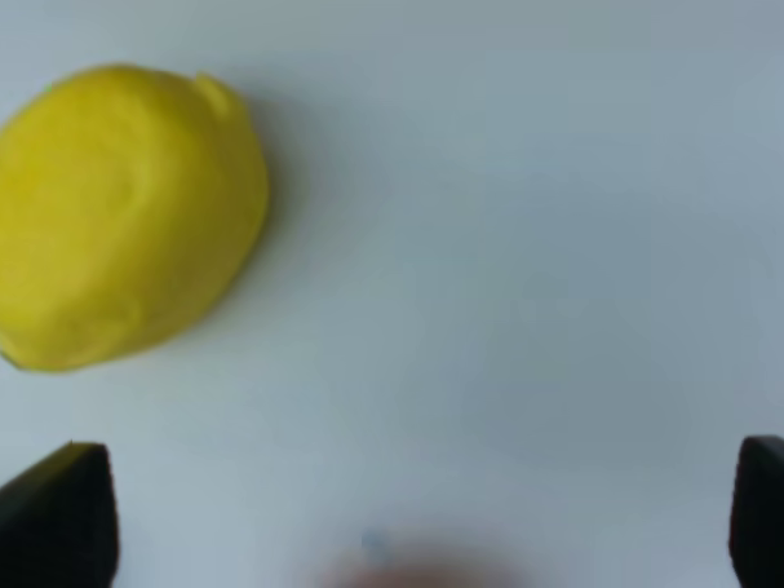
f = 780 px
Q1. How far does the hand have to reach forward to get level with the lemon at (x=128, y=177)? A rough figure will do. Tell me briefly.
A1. Around 73 mm forward.

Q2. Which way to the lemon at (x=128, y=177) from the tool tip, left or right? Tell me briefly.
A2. Easy: left.

